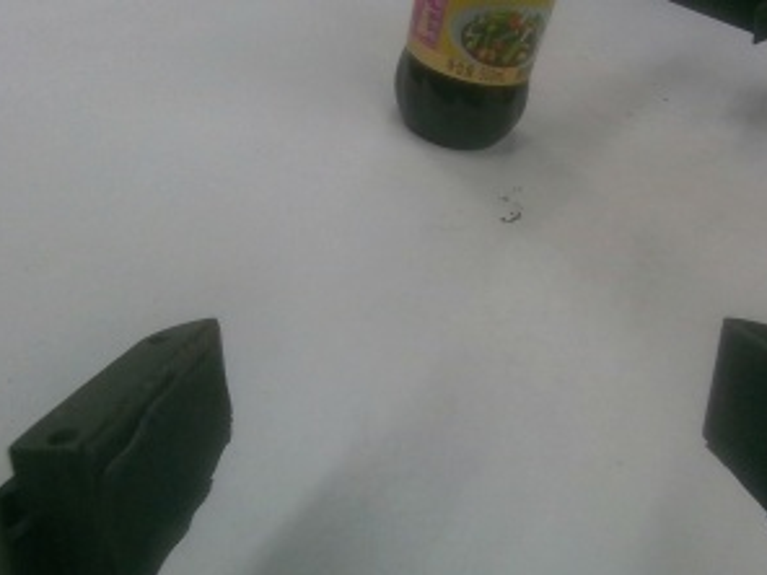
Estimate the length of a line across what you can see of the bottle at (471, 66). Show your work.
Physical size ≈ 5.8 cm
Edge pixels: (405, 49), (528, 81)
Size in the image = √((528 − 405)² + (81 − 49)²) = 127 px
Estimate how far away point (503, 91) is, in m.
0.253
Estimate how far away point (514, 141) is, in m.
0.292
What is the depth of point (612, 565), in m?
0.148
